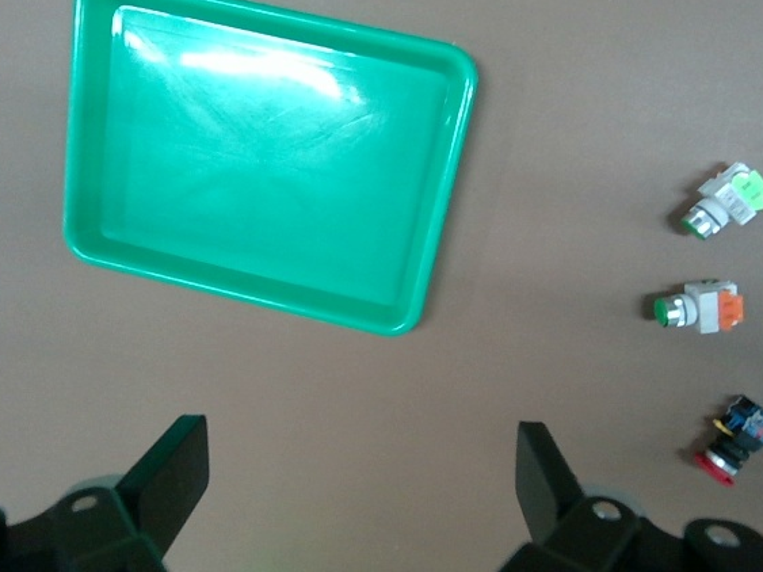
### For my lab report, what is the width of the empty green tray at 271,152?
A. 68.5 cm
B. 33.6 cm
B

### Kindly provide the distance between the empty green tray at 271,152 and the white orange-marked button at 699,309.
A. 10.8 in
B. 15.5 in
B

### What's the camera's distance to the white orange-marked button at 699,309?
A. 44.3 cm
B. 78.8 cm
A

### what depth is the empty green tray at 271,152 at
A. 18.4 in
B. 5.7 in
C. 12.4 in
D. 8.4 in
A

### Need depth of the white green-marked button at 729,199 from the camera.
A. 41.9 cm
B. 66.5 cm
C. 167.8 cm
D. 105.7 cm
A

